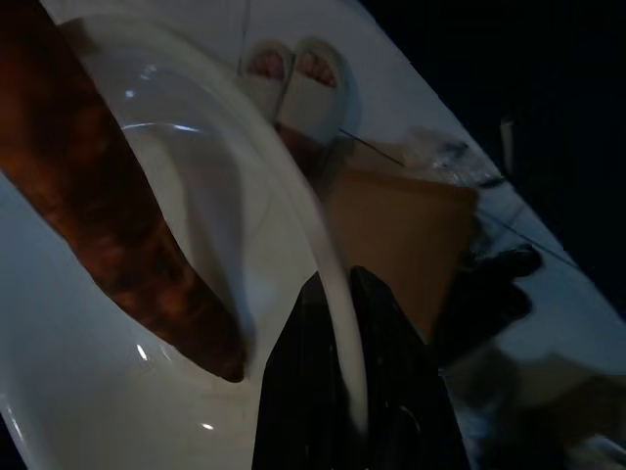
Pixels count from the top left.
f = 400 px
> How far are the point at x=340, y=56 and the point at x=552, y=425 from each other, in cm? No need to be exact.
Somewhere around 87 centimetres.
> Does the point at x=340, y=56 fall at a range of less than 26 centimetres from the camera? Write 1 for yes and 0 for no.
0
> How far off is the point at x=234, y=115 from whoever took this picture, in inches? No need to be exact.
It's roughly 3 inches from the lens.
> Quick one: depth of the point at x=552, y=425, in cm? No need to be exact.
Roughly 86 centimetres.
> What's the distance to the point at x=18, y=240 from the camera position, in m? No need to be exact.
Roughly 0.14 metres.
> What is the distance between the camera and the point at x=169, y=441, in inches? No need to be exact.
It's about 6 inches away.
